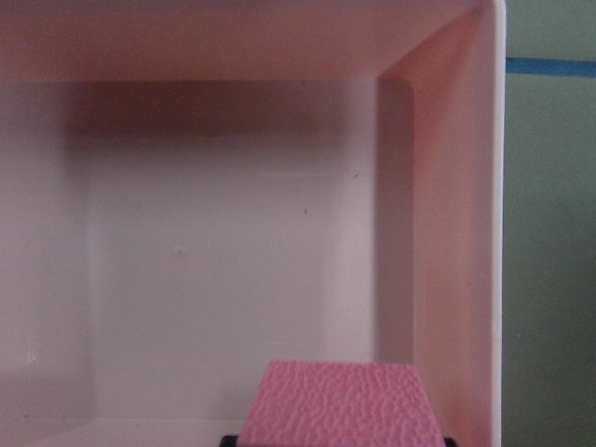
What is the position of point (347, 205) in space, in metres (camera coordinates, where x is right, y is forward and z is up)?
(0.031, 0.278, 0.011)

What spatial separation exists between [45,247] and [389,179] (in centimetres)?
22.8

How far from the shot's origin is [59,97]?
0.910 ft

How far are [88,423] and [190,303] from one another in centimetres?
10.5

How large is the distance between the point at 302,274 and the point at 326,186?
59 mm

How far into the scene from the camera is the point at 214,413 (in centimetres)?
28.2

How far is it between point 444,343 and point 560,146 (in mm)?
152

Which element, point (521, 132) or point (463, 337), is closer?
point (463, 337)

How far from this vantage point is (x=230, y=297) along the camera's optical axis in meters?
0.279

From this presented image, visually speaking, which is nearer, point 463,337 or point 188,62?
point 463,337

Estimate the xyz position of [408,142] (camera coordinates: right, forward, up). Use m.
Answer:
(0.070, 0.277, 0.051)

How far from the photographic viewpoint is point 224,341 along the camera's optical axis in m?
0.280

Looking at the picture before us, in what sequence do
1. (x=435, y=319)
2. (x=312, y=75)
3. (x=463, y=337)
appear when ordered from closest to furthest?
(x=463, y=337) < (x=435, y=319) < (x=312, y=75)

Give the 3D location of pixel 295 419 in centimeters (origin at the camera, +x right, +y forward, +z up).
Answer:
(-0.1, 12.1, -5.5)

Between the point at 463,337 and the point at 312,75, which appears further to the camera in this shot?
the point at 312,75

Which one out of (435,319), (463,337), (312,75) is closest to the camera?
(463,337)

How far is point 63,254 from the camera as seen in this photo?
0.279 meters

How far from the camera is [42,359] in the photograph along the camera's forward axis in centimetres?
28.2

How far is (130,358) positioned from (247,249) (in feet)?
0.344

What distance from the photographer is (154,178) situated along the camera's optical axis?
27.8cm

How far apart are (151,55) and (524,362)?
299 mm

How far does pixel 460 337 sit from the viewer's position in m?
0.210

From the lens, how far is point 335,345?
27.9cm
